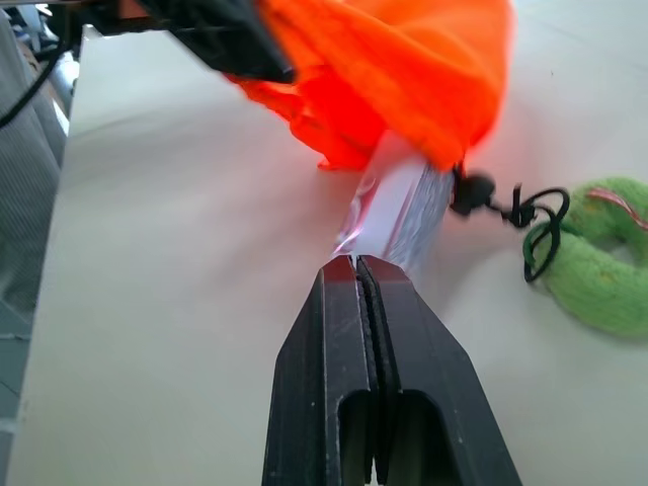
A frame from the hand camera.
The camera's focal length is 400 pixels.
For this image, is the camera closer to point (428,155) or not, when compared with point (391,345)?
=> No.
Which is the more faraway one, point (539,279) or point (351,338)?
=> Of the pair point (539,279) and point (351,338), the one farther out is point (539,279).
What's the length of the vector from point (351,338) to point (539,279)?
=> A straight line from point (351,338) to point (539,279) would be 0.134 m long.
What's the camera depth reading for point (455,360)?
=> Measured from the camera, point (455,360) is 0.062 m away.
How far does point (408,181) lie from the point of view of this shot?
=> Seen from the camera, point (408,181) lies at a depth of 0.140 m.
